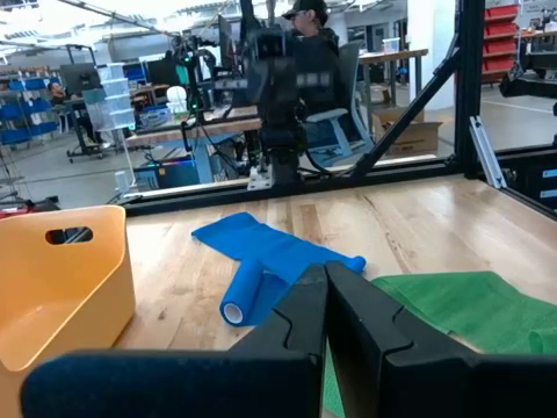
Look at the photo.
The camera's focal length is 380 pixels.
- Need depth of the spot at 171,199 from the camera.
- roughly 32.2 in
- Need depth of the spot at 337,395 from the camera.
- roughly 11.5 in
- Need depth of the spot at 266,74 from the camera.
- roughly 21.9 in
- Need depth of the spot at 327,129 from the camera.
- roughly 99.8 in
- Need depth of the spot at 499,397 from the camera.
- roughly 1.4 in
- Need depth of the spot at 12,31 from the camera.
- roughly 165.5 in
